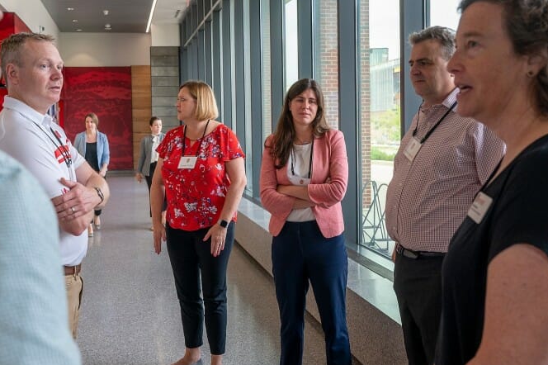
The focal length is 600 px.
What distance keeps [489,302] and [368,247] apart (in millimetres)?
4014

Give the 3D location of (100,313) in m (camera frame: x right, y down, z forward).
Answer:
(-1.47, 1.10, 5.00)

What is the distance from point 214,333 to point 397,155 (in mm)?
1639

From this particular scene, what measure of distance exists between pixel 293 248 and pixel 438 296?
1032mm

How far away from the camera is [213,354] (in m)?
3.63

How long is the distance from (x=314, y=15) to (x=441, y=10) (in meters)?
2.50

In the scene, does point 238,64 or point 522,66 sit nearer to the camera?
point 522,66

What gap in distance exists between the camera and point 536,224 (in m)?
1.02

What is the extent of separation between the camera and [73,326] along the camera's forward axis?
266 cm

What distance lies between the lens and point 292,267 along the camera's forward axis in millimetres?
3185

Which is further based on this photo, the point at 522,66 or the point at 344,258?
the point at 344,258

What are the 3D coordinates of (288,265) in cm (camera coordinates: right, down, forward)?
(7, 44, 320)

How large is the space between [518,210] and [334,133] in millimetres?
2353

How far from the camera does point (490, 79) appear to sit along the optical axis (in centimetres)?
125

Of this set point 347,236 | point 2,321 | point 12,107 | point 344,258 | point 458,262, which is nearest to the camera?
point 2,321

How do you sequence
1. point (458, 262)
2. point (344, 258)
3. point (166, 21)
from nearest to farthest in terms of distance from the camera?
point (458, 262) < point (344, 258) < point (166, 21)

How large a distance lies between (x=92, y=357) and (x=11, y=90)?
2.22 meters

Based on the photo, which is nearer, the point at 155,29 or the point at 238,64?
the point at 238,64

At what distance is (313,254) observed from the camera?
3.16 meters

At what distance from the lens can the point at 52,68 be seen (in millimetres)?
2523

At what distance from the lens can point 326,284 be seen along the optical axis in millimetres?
3154

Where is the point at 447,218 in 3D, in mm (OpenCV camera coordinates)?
(657, 135, 2355)

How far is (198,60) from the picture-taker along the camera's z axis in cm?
1507
